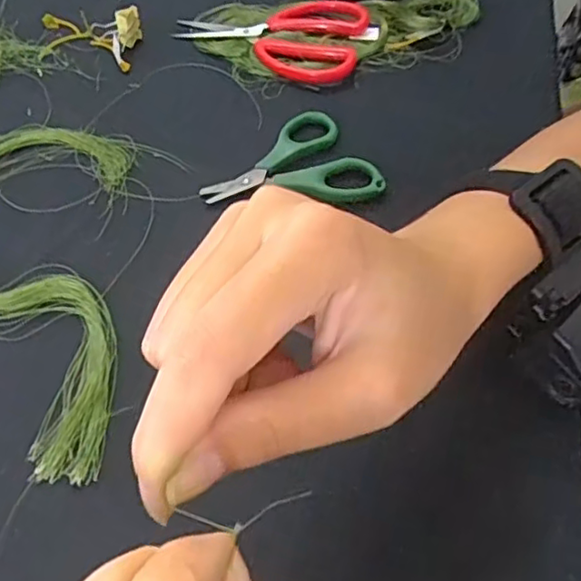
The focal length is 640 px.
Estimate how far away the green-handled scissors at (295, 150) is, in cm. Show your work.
Edges: (200, 189), (386, 188)
Real span across the view ~ 10.9 cm
Apparent span = sqrt((386 - 200)**2 + (189 - 188)**2) = 186 px
Distance = focal length * real span / apparent span = 640 * 10.9 / 186 = 37.5 cm
